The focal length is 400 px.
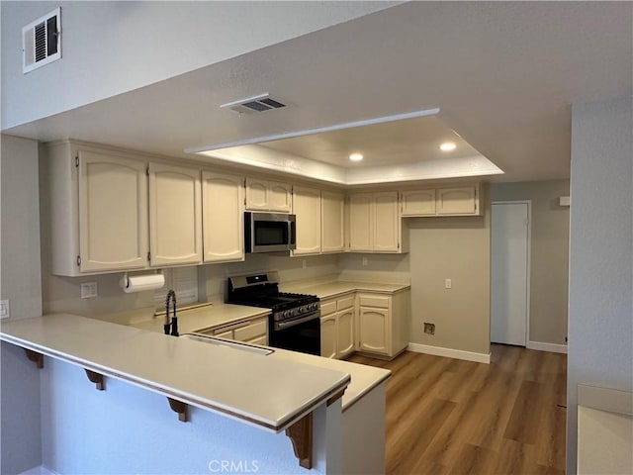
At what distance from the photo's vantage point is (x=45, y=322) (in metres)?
2.37

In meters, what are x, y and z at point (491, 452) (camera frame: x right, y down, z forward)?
(1.27, 1.56, 2.90)

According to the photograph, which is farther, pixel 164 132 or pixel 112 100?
pixel 164 132

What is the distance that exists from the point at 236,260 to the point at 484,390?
9.08 ft

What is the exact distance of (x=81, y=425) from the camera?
236 centimetres

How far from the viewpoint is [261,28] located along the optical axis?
49.3 inches

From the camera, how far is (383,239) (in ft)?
17.1

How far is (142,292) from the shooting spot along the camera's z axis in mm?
3156

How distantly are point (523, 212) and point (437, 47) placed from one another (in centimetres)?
467

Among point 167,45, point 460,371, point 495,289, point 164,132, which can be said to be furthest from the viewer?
point 495,289

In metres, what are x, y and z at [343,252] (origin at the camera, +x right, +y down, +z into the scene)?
(0.38, 0.22, 5.65)

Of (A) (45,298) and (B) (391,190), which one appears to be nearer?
(A) (45,298)

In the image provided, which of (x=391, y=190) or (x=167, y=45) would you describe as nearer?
(x=167, y=45)

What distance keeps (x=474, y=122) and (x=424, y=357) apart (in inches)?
145

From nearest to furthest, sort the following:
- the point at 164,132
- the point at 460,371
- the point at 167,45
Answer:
the point at 167,45 < the point at 164,132 < the point at 460,371

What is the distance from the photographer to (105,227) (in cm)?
258

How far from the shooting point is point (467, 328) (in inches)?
196

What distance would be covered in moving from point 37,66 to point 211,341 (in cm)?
181

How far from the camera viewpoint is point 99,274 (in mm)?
2783

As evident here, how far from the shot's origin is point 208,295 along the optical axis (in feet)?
12.2

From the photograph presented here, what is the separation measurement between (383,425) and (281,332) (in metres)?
1.66

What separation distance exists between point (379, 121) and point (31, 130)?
193cm

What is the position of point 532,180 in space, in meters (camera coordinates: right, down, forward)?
(2.58, -0.68, 4.78)
